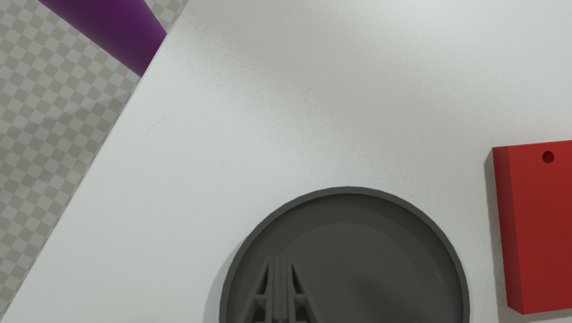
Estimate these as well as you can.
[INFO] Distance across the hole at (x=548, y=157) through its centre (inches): 0.3 inches
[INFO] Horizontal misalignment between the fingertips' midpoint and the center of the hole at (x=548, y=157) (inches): 6.9 inches
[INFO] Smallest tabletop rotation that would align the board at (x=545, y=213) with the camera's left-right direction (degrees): 85 degrees
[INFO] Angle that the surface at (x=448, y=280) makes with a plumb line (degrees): 55 degrees
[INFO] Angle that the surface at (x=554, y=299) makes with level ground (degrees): 0 degrees
